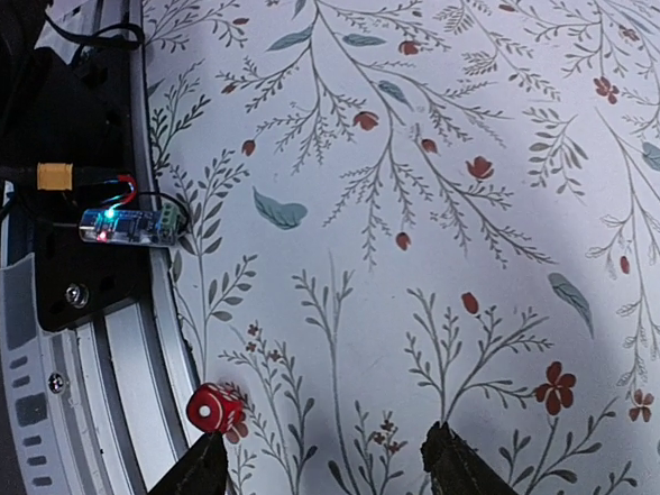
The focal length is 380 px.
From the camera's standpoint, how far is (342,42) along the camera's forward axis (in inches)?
7.56

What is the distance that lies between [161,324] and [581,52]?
27.0 cm

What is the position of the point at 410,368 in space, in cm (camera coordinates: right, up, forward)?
(3.0, -4.5, 13.6)

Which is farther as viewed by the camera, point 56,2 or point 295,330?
point 56,2

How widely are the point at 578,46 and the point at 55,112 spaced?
28.6 centimetres

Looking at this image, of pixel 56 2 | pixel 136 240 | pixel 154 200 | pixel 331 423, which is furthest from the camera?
pixel 56 2

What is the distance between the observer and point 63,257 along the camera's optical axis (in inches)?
6.34

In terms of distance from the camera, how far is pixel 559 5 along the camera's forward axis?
188 millimetres

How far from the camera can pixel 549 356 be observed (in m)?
0.129

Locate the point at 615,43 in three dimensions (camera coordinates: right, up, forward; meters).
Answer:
(0.184, 0.131, 0.174)

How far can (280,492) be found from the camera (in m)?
0.126

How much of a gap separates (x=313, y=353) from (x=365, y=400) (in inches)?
1.05

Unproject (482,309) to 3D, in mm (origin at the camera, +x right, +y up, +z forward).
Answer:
(59, -24, 139)

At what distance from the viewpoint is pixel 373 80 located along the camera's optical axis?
180mm

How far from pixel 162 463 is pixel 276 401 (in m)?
0.060

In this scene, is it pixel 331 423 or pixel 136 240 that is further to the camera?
pixel 136 240

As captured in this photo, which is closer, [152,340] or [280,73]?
[152,340]

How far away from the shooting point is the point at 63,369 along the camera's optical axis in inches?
5.88

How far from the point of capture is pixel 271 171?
170 mm

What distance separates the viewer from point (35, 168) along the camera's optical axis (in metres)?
0.113

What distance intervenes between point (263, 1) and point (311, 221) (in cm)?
16.6

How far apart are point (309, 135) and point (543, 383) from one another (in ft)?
0.484

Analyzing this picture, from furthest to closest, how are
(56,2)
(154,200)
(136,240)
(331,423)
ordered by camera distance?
(56,2)
(154,200)
(136,240)
(331,423)
